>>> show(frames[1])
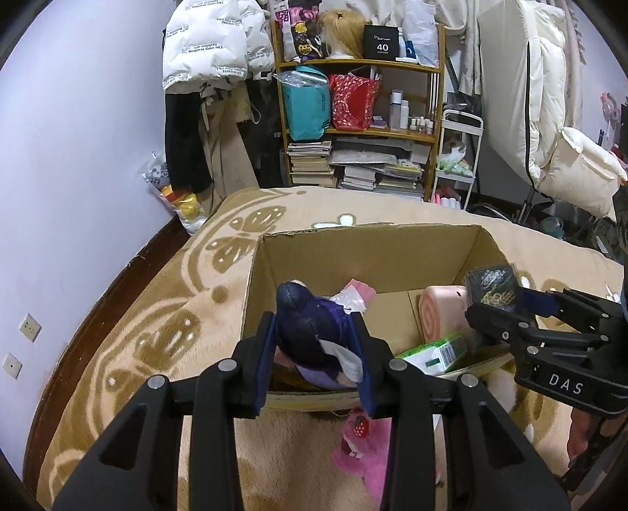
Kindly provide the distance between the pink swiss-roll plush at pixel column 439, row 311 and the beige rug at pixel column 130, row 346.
About 39.8 centimetres.
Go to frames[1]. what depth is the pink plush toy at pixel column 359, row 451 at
About 15.2 centimetres.
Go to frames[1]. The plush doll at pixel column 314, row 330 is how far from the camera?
About 10.0 centimetres.
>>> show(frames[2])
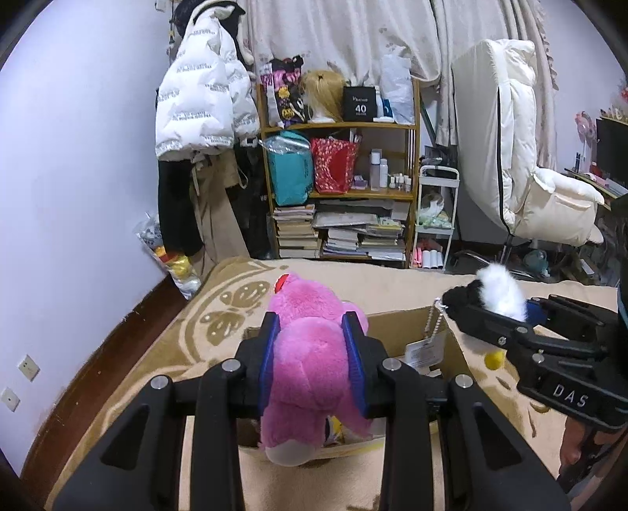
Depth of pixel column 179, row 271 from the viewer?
About 106.6 centimetres.
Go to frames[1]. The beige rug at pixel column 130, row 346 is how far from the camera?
About 25.4 centimetres.
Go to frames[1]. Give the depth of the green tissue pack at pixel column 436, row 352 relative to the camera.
About 14.9 centimetres.
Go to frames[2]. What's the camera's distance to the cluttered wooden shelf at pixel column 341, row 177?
About 104.3 centimetres.
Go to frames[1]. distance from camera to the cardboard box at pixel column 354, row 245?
About 23.8 centimetres.
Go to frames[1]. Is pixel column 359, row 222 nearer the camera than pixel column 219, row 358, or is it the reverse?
Pixel column 219, row 358.
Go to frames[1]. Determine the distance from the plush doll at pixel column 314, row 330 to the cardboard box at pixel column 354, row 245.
About 14.9 centimetres.
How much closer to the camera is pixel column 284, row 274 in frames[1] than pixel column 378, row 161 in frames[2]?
76.6 centimetres.
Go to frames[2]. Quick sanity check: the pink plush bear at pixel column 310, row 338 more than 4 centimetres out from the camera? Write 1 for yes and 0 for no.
1
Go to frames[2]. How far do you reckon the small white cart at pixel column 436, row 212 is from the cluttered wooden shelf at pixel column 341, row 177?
About 48.3 centimetres.
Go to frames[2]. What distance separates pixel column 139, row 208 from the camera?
About 94.1 centimetres.
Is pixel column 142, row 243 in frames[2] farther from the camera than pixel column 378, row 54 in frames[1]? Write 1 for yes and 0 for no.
1
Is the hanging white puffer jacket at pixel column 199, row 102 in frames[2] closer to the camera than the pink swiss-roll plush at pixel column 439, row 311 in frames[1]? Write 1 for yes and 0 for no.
0
